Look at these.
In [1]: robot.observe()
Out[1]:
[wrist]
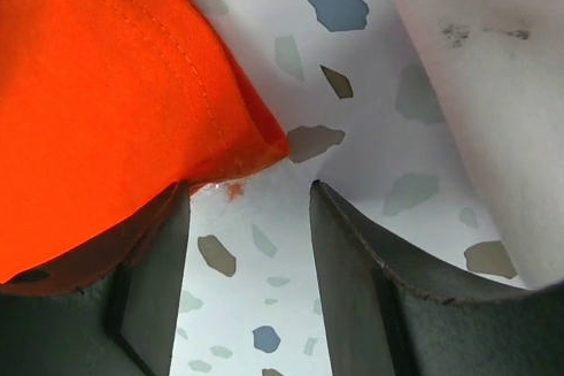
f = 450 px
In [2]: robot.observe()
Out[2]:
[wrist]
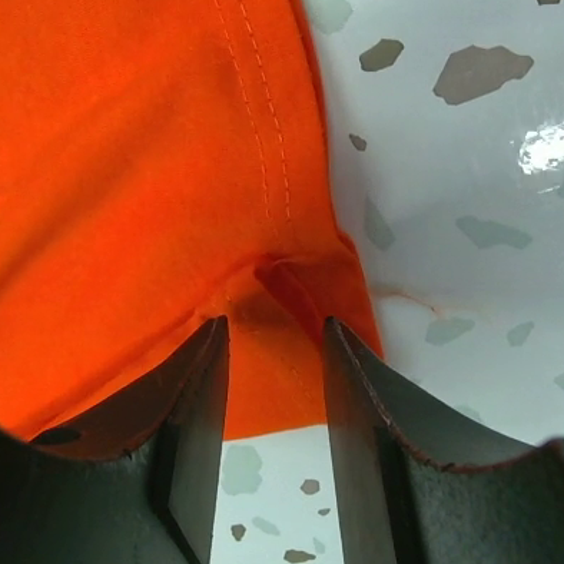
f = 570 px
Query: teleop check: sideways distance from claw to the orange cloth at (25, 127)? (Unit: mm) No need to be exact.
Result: The side-to-side move that centers the gripper on the orange cloth at (25, 127) is 73 millimeters left.
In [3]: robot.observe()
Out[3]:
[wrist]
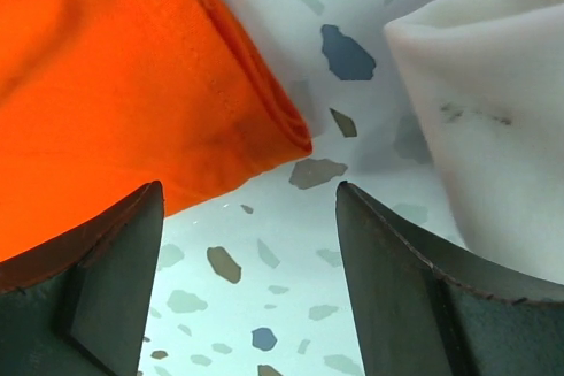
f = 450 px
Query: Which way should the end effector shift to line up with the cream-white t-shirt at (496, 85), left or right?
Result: Measured against the claw, the cream-white t-shirt at (496, 85) lies right.
